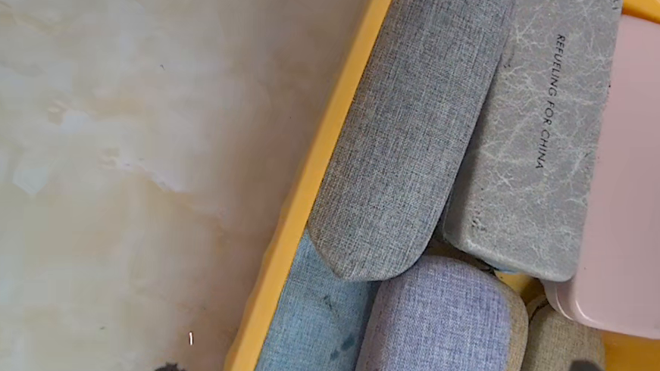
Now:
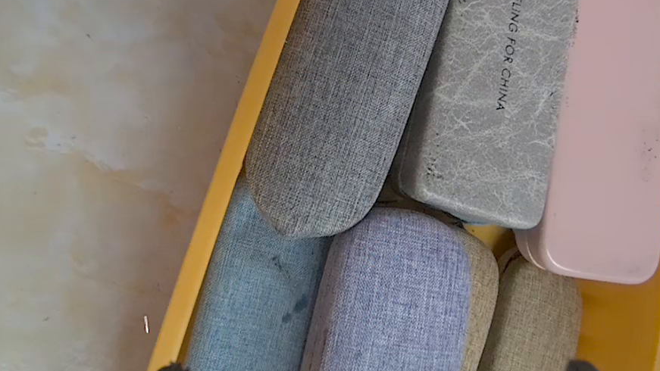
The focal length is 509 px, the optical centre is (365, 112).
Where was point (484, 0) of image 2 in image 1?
[527, 65]
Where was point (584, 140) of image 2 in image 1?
[611, 198]
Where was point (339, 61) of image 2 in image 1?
[397, 109]
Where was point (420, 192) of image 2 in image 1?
[464, 243]
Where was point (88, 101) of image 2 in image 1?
[157, 126]
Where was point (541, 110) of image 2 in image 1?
[574, 167]
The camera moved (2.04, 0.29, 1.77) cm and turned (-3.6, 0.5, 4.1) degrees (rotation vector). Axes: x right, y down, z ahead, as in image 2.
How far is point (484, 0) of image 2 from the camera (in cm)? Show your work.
Same point in image 1: (527, 65)
Lens distortion: small, but non-square pixels can throw off triangulation
Depth: about 22.8 cm
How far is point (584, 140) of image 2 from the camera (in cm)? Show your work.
Same point in image 1: (611, 198)
Lens distortion: small
Without the rotation = (611, 198) rotated by (3.6, -0.5, -4.1) degrees = (608, 148)
Disparity in x = 608 - 584 = 24 px
Pixels from centre = 608 - 365 = 243 px
Depth = (focal length * move right - pixels from centre * move ahead) / disparity = (509 * 2.04 - 243 * 1.77) / 24 = (1038.36 - 430.11) / 24 = 608.25 / 24 = 25.3 cm
